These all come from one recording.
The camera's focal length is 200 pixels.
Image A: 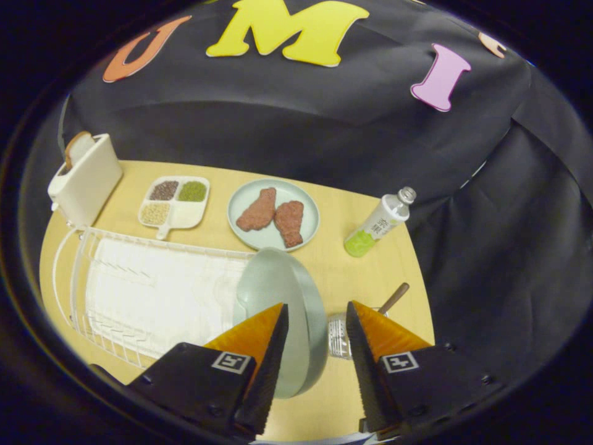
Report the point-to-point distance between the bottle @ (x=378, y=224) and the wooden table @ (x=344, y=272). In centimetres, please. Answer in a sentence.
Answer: It comes to 15.1 cm.
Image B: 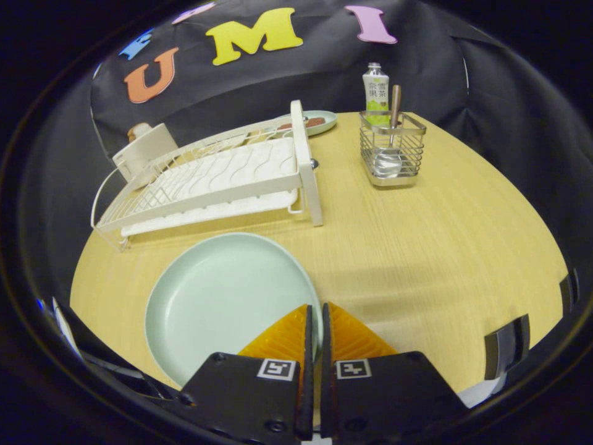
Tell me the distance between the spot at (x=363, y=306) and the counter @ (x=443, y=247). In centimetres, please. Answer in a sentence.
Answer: I get 11.8 cm.
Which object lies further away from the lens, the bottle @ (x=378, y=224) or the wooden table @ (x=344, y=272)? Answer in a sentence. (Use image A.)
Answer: The wooden table is more distant.
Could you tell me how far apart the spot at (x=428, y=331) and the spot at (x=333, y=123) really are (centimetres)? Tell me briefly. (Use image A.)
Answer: Best guess: 68.0 cm.
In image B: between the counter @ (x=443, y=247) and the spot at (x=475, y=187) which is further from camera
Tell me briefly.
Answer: the spot at (x=475, y=187)
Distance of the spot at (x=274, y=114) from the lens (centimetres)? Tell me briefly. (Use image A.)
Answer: Maybe 44.8 cm.
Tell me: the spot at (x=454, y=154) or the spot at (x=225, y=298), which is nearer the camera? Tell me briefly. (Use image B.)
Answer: The spot at (x=225, y=298), by the look of it.
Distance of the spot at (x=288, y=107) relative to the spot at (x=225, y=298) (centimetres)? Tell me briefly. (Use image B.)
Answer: About 72.6 cm.
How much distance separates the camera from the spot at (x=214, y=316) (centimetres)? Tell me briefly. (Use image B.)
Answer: Looks like 15.9 cm.
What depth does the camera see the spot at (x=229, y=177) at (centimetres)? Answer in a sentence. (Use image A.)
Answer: The spot at (x=229, y=177) sits about 51.7 cm away.
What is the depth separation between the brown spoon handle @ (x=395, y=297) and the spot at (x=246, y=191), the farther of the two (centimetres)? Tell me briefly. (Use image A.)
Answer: by 22.7 cm
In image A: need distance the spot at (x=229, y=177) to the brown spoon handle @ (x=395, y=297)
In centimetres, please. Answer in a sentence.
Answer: That's roughly 50.4 cm.
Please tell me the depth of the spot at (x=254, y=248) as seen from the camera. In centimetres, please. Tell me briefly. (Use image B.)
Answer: Approximately 19.6 cm.
